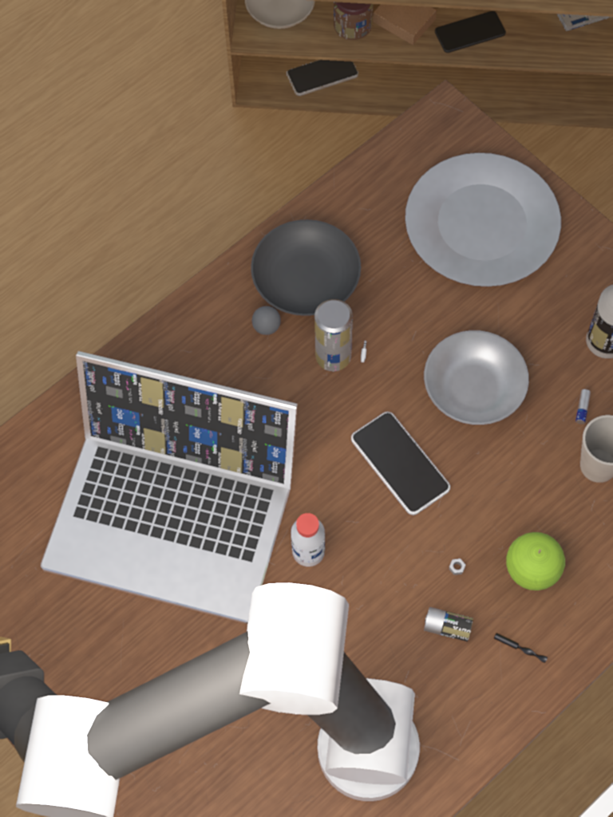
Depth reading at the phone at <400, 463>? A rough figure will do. Approx. 2.1 meters.
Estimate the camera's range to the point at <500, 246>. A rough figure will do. Approx. 2.2 meters.
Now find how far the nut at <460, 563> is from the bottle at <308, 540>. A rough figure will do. Approx. 0.2 meters.
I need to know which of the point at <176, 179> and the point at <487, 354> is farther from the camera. The point at <176, 179>.
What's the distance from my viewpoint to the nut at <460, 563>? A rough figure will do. Approx. 2.0 meters.
